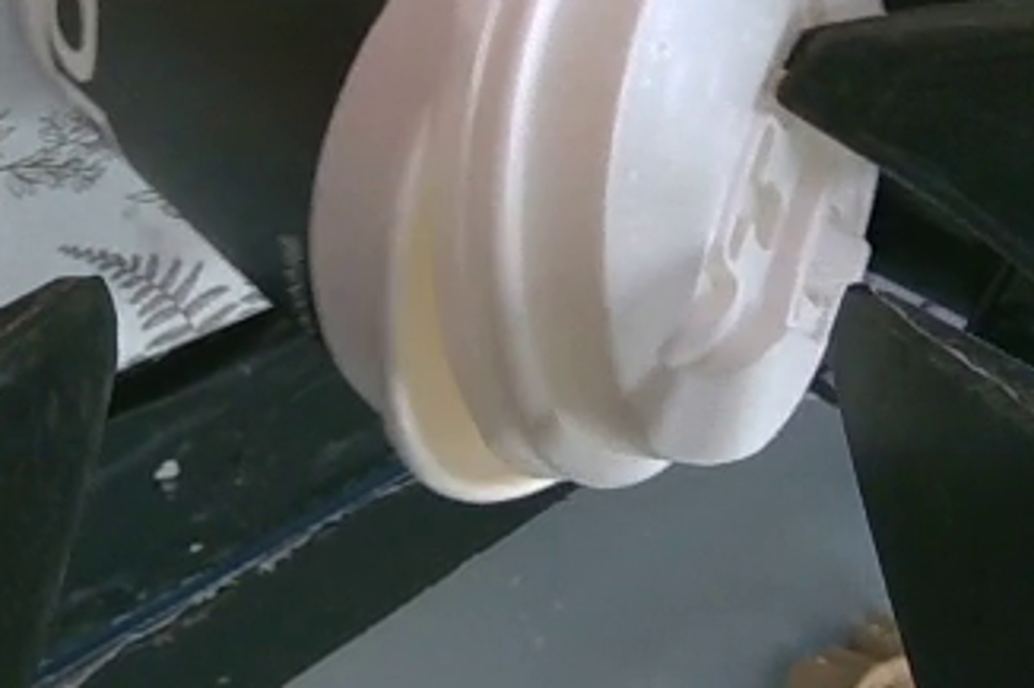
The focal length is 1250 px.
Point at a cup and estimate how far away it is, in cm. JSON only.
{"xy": [442, 84], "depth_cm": 12.9}
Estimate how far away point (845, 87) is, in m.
0.163
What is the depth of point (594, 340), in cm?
13.4
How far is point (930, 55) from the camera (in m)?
0.157
